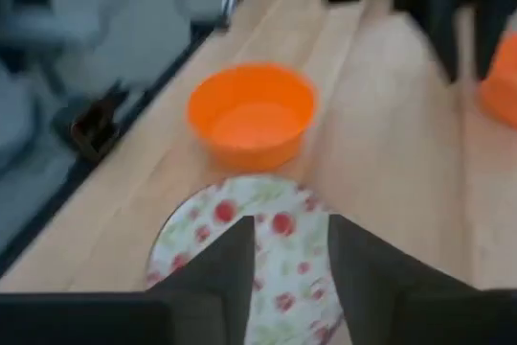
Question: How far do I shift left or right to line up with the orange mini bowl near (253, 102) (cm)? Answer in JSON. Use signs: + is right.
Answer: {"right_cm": -2.3}

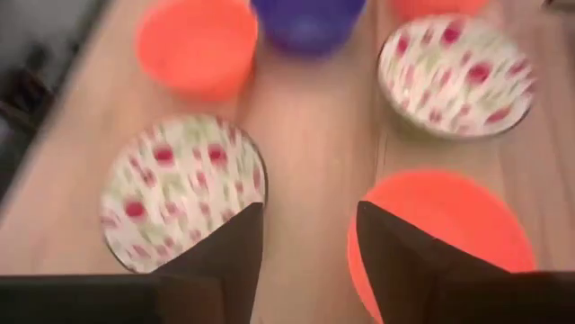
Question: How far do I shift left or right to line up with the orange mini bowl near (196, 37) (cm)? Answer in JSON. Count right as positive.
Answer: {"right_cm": -10.9}

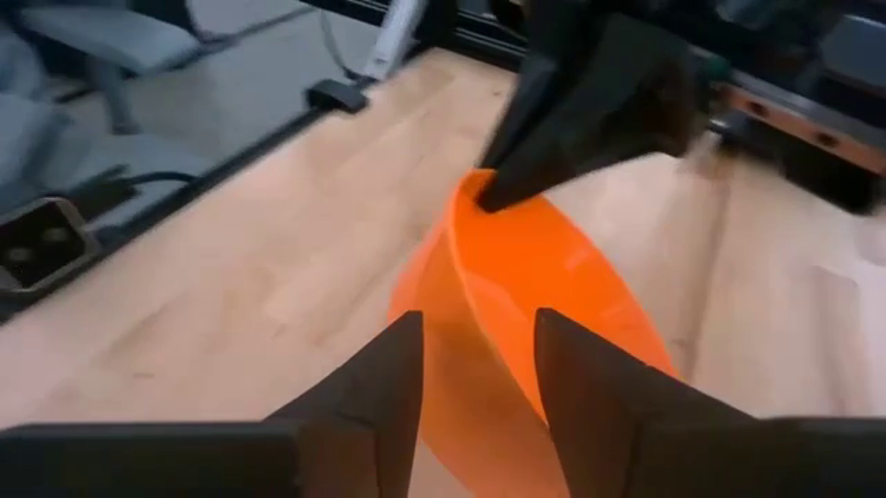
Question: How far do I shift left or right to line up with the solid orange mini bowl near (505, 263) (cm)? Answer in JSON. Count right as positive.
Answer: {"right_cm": 1.6}

